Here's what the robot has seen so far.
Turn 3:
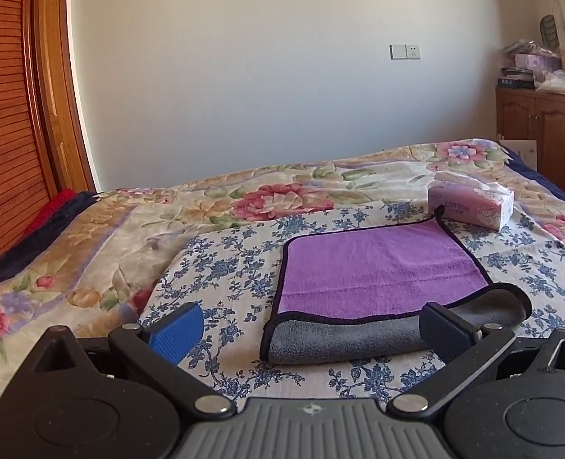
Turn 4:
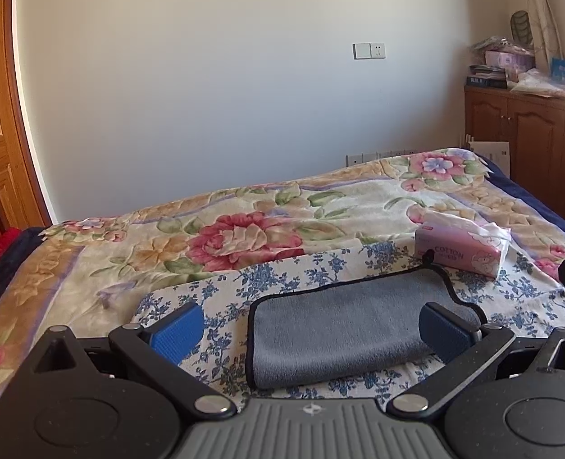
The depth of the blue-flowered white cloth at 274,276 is 57.2 centimetres.
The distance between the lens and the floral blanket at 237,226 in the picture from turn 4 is 81.4 centimetres.
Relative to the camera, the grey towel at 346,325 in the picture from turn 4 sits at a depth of 42.1 centimetres.
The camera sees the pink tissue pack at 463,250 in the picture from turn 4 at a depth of 47.2 centimetres.
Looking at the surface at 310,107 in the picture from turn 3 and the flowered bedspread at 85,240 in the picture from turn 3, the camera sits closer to the flowered bedspread at 85,240 in the picture from turn 3.
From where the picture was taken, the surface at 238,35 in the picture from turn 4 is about 143.0 centimetres away.
